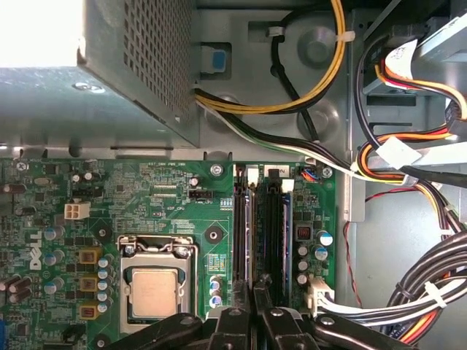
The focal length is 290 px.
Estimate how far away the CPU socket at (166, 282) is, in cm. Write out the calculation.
Actual span ~ 5.0 cm
Opposite edges: (121, 284), (197, 282)
Span in pixels = sqrt((197 - 121)**2 + (284 - 282)**2) = 76 px
Depth = focal length * actual span / span in pixels = 290 * 5.0 / 76 = 19.1 cm
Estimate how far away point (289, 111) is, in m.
0.17
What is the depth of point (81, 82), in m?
0.06
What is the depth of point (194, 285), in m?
0.19
